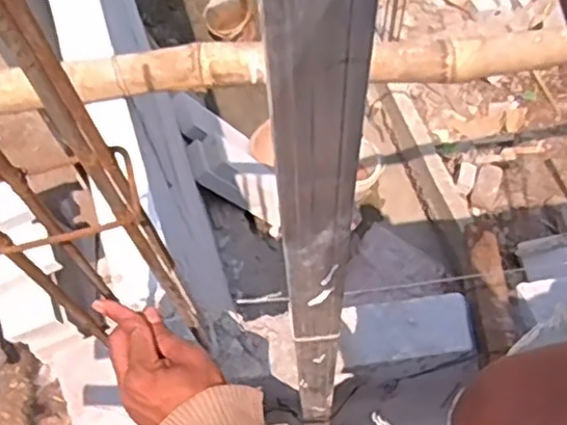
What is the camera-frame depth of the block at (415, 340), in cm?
82.1
